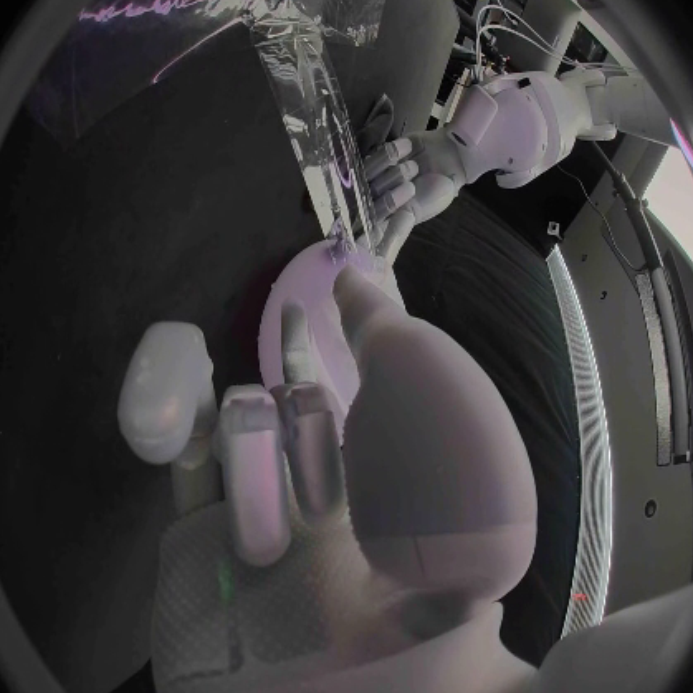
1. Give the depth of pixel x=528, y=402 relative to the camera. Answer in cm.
About 97.7 cm
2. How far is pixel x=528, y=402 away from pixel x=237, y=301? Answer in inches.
About 54.7 in
